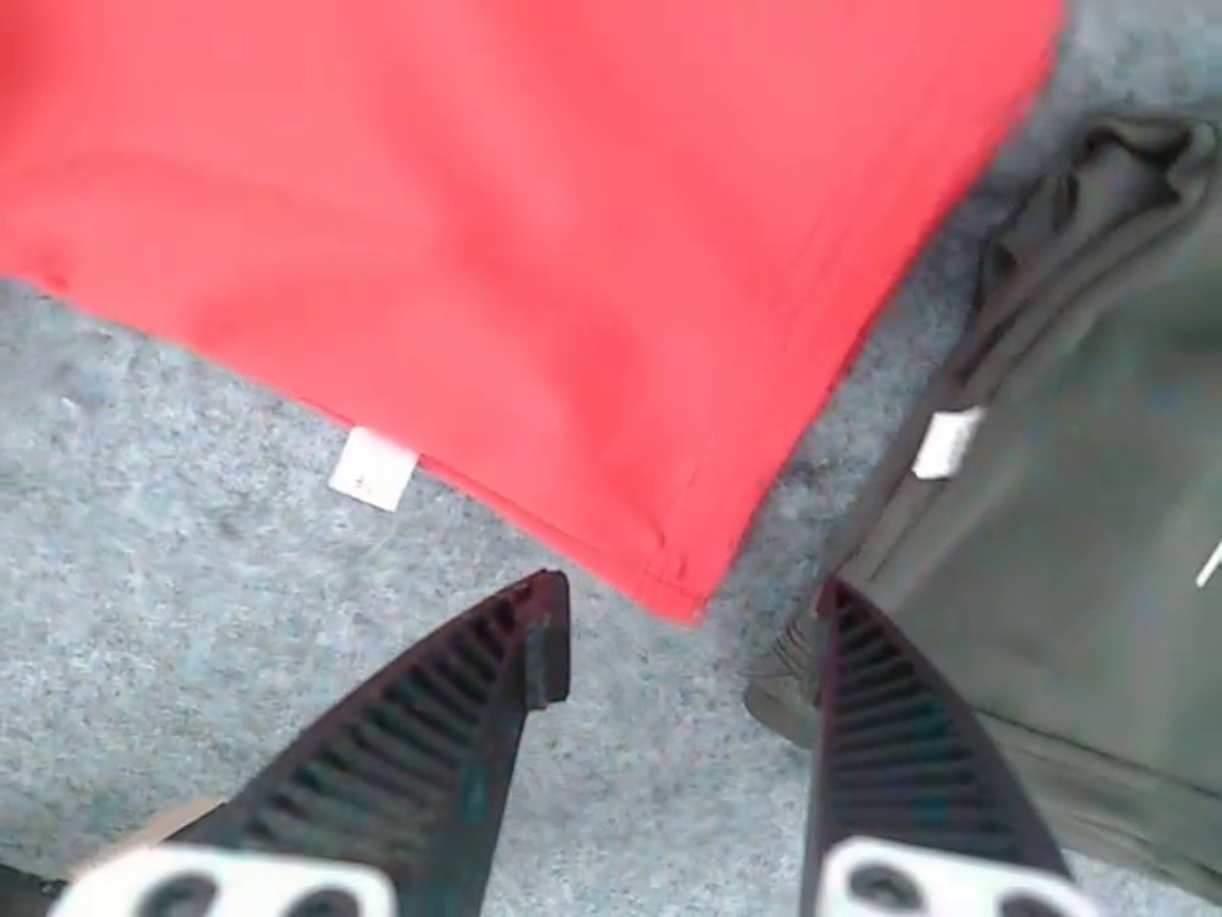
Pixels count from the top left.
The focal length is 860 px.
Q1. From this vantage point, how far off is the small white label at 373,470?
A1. It's roughly 21.0 centimeters from the lens.

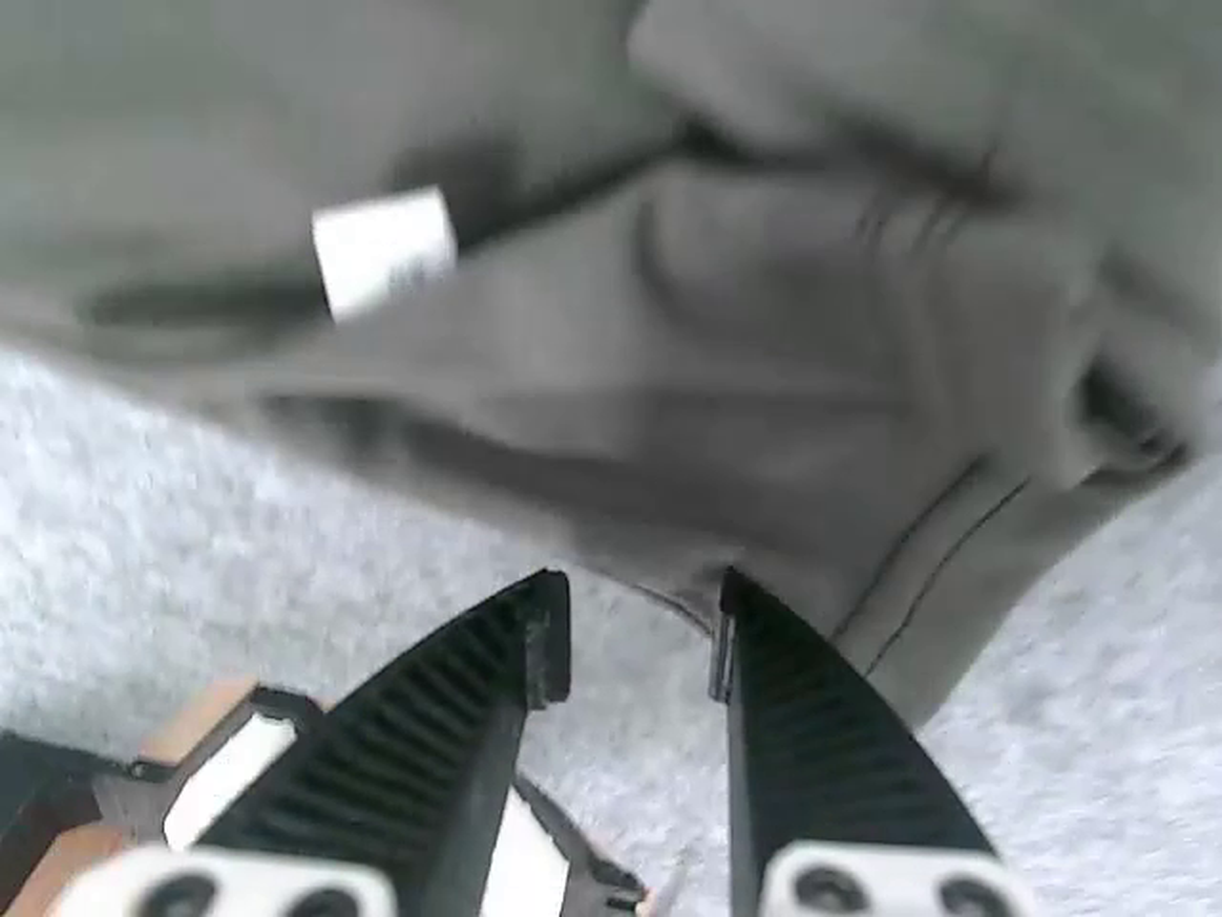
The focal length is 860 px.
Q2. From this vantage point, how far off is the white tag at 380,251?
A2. It's roughly 13.5 centimeters from the lens.

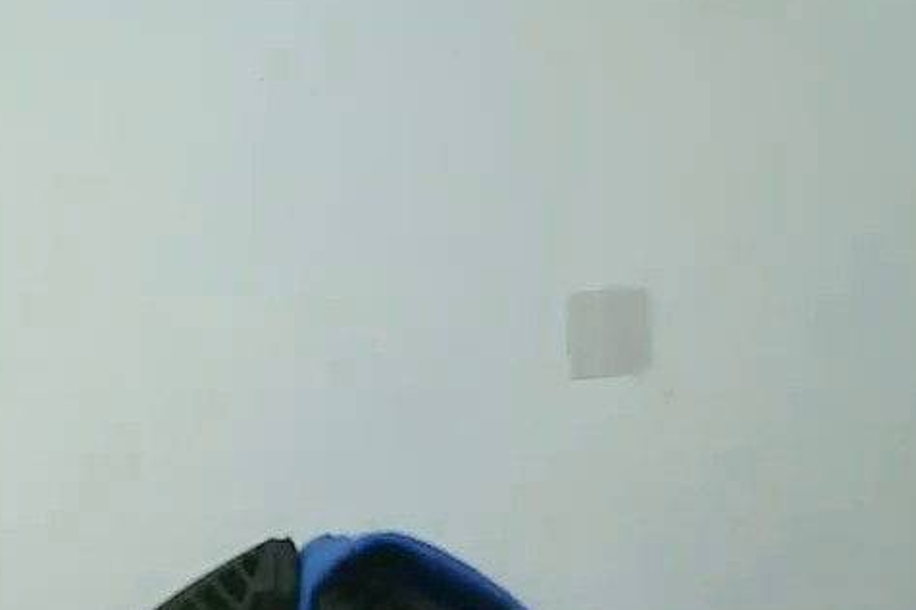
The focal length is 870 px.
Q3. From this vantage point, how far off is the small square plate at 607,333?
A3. It's roughly 59.0 centimeters from the lens.

